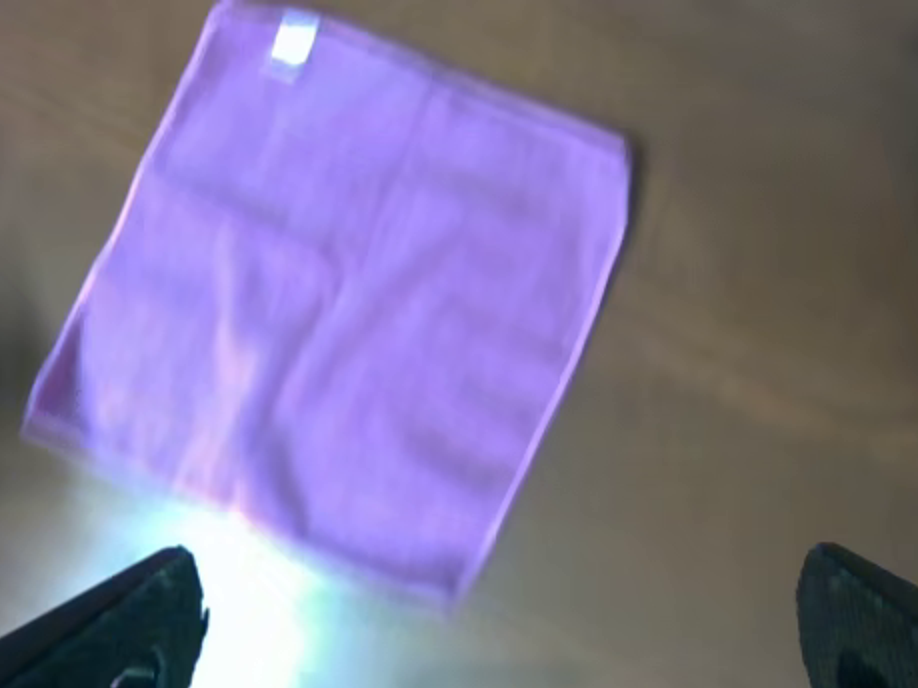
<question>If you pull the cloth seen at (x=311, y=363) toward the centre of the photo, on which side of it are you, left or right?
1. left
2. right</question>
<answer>2</answer>
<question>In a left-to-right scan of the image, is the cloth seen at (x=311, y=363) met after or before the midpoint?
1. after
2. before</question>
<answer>2</answer>
